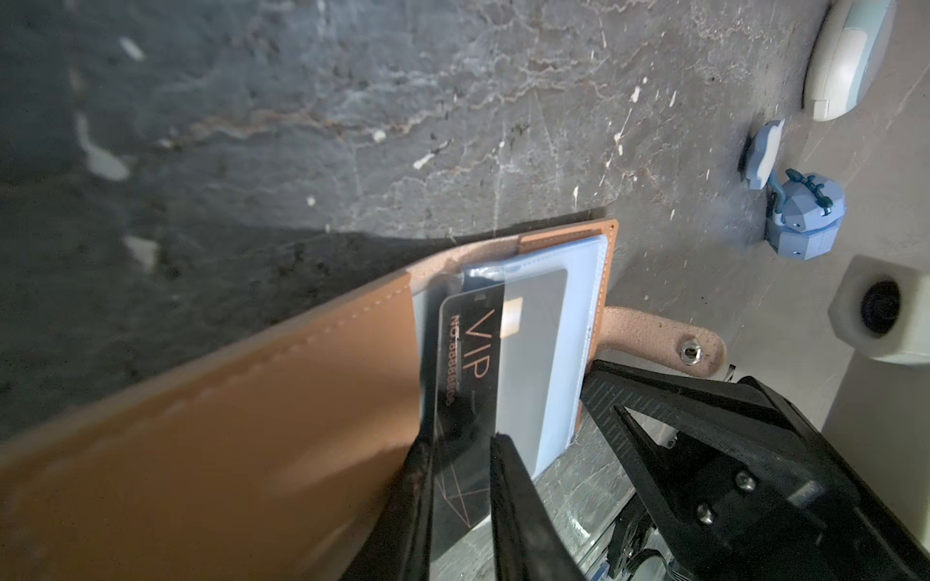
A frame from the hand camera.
In the wrist cam view, is the black credit card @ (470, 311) up or down from where the gripper points, and by how much? (Unit: millimetres) The black credit card is 42 mm up.
Tell me how much farther the gripper must advance to line up with the black credit card. (Unit: millimetres) 10 mm more.
